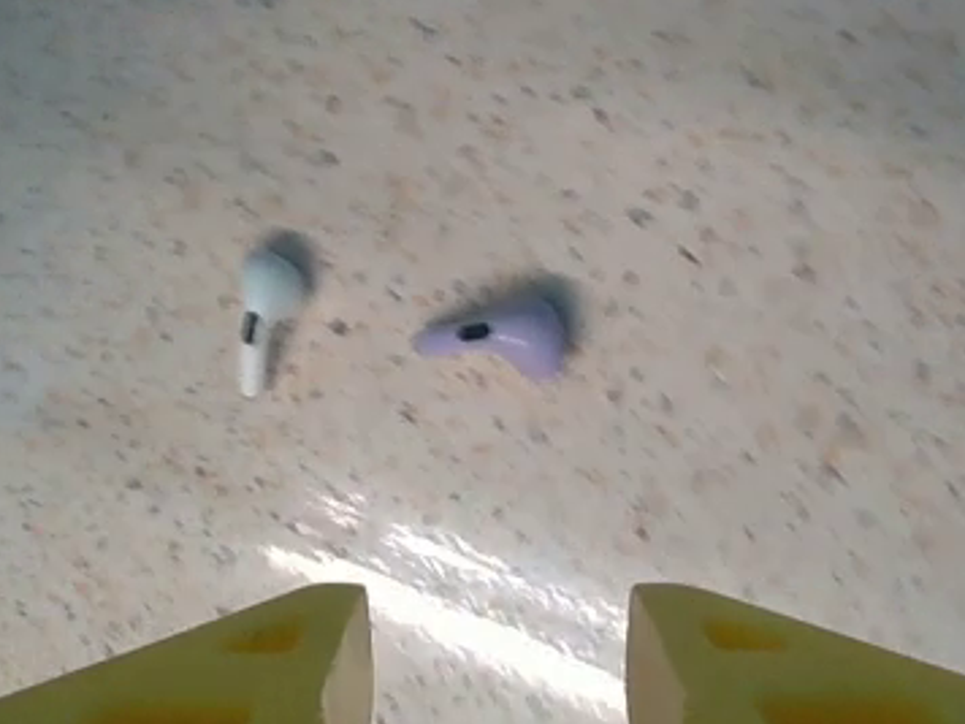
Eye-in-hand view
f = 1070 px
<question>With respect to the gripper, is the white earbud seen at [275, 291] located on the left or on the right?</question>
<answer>left</answer>
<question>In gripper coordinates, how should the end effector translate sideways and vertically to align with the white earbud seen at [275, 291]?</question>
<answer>left by 4.6 centimetres, then down by 3.9 centimetres</answer>
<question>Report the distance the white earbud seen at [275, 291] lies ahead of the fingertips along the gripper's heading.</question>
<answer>roughly 13.2 centimetres</answer>
